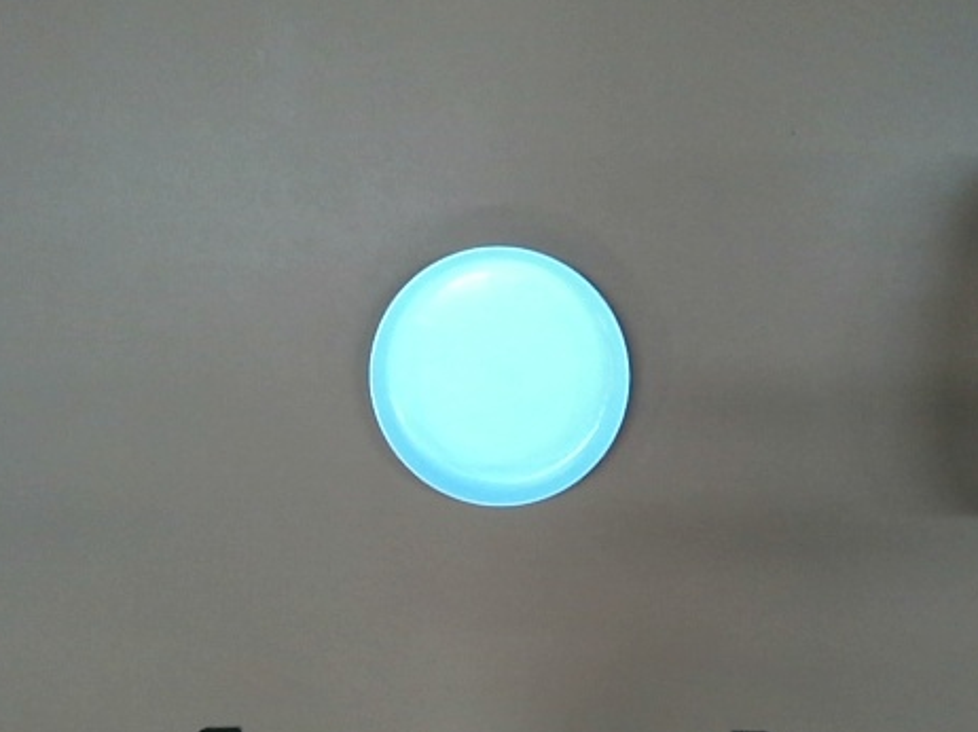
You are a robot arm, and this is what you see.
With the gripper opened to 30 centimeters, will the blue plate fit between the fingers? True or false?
True.
